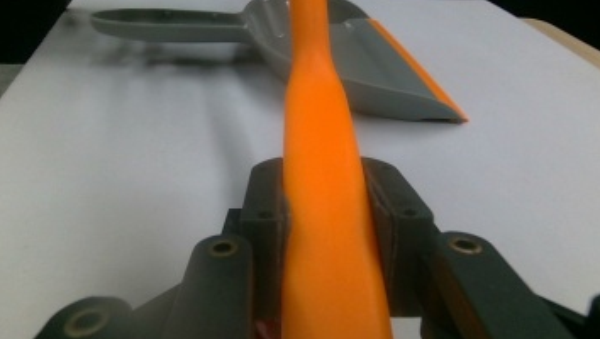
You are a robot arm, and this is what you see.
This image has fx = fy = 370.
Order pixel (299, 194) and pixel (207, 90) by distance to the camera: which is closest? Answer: pixel (299, 194)
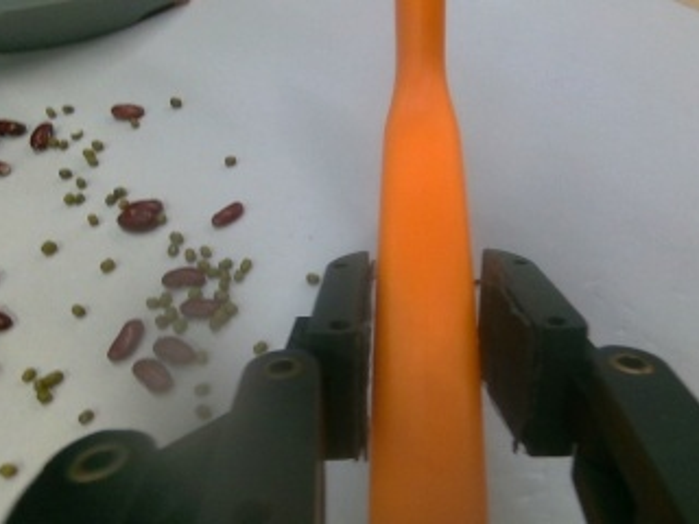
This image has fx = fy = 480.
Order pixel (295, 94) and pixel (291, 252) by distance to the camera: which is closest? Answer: pixel (291, 252)
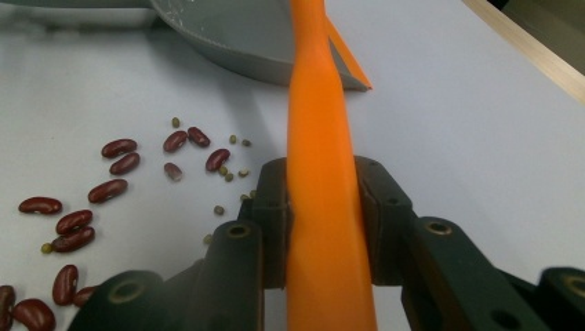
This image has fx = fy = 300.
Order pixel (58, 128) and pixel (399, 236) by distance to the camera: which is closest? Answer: pixel (399, 236)
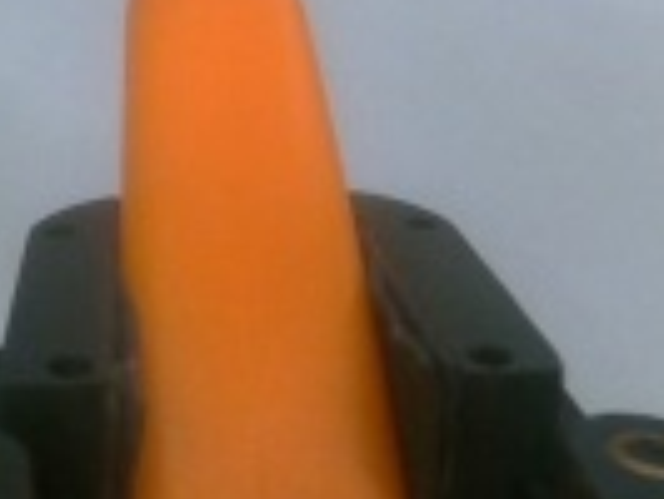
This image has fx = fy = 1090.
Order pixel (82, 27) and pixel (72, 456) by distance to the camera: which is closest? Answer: pixel (72, 456)
